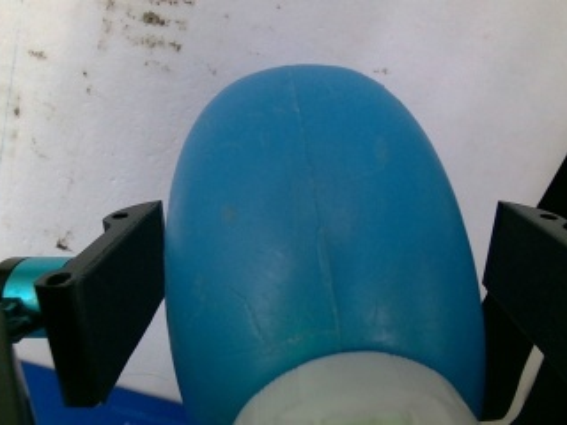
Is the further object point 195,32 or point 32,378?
point 32,378

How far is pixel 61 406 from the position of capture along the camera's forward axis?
228 mm

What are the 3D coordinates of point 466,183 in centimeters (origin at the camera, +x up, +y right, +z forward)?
(1.7, 10.8, 22.4)

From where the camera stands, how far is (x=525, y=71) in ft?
0.673

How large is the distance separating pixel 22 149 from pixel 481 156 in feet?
0.835

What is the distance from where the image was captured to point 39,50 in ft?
0.636

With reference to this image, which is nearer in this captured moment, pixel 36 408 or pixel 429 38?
pixel 429 38

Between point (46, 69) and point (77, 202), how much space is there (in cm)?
7.0

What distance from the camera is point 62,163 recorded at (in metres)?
0.211

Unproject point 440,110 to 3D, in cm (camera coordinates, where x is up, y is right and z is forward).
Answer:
(5.7, 8.7, 21.1)

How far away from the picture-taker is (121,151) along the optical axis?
8.30 inches

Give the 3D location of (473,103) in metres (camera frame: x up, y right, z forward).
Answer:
(0.060, 0.106, 0.210)

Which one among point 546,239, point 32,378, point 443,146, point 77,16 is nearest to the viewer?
point 546,239

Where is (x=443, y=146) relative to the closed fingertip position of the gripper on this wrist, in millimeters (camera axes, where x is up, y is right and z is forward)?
(40, 79, 106)

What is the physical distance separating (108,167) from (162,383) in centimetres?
14.6

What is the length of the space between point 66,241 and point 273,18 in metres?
0.170

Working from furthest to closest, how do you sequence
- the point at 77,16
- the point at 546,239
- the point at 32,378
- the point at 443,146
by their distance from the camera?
1. the point at 32,378
2. the point at 443,146
3. the point at 77,16
4. the point at 546,239

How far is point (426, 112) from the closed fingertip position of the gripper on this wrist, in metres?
0.133

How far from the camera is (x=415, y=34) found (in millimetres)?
198

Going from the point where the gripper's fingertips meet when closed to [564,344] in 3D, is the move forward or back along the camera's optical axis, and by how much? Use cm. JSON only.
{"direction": "back", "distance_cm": 3.3}

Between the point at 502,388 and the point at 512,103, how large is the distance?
0.974 feet

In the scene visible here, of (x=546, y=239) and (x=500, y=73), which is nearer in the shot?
(x=546, y=239)

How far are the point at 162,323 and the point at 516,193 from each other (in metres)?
0.231

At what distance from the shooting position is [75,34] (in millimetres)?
192

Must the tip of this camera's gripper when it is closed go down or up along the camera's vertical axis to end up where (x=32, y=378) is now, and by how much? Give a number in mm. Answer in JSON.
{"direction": "down", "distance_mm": 100}

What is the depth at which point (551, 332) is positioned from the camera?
8.1 centimetres

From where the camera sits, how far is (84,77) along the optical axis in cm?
19.9
